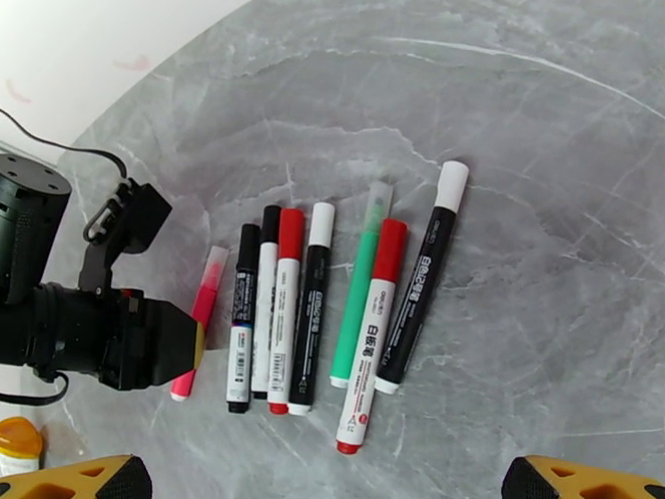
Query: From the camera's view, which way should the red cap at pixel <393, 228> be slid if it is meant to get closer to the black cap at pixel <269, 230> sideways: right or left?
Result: Left.
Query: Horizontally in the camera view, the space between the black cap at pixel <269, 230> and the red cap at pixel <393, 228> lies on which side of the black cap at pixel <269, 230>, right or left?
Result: Right.
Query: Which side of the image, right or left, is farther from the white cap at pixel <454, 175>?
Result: Left.
